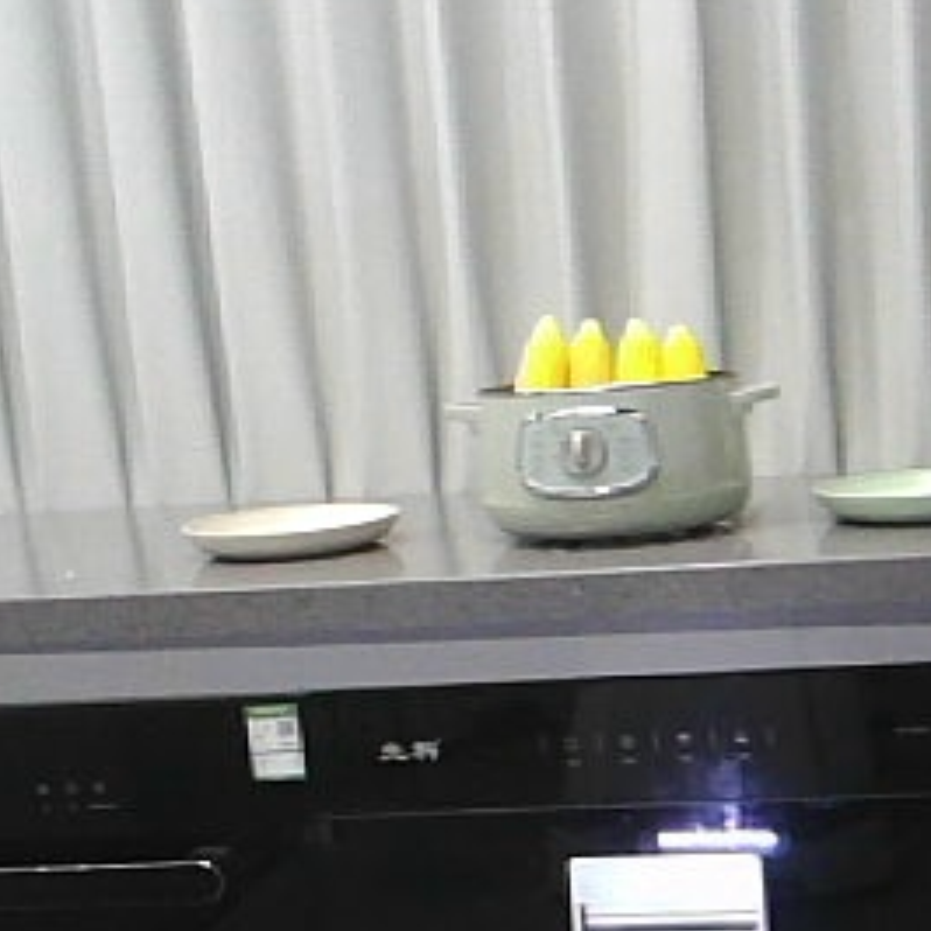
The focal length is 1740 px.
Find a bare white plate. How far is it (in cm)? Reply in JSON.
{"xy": [271, 530], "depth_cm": 154.7}
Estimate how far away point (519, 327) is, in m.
1.965
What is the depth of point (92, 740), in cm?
144.8
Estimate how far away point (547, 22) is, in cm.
183.3
